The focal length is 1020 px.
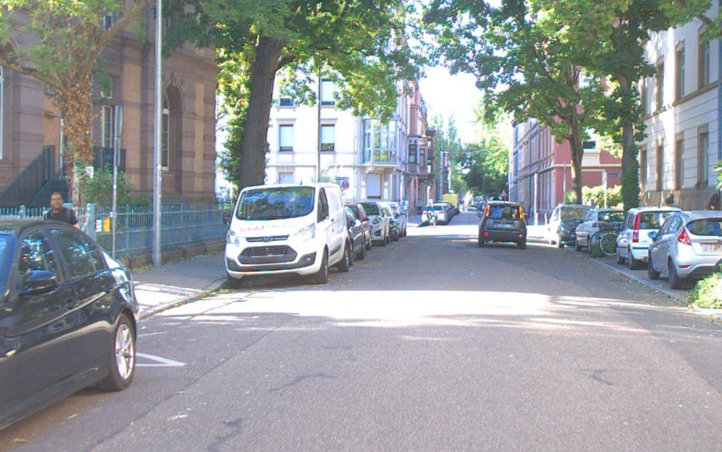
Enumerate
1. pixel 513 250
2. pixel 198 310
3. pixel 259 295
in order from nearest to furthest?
pixel 198 310
pixel 259 295
pixel 513 250

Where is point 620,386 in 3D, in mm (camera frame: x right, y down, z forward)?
(2175, 1281, 8478)

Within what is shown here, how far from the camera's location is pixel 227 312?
1493 cm

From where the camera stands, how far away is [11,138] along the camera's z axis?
29.8 meters

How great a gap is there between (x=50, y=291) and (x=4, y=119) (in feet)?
79.3

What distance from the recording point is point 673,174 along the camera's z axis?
125 feet

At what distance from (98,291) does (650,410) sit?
4342 mm

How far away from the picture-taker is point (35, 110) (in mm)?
30319

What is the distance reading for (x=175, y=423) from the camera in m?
7.25

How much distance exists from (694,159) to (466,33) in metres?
15.0

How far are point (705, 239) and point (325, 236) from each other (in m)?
7.32

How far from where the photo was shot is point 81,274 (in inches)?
313

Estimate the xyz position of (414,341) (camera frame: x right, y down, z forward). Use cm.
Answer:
(59, 120, 1114)

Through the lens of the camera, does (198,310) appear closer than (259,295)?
Yes

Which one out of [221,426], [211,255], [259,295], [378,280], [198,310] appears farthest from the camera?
[211,255]

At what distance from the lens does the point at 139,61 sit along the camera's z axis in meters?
36.8

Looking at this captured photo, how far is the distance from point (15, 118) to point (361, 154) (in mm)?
46505

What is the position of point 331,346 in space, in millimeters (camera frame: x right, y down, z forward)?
(-308, 1205, 10834)

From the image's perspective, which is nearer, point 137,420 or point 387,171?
point 137,420

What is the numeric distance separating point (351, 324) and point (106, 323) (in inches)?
205

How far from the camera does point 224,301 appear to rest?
1700cm

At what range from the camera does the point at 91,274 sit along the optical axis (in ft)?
26.3
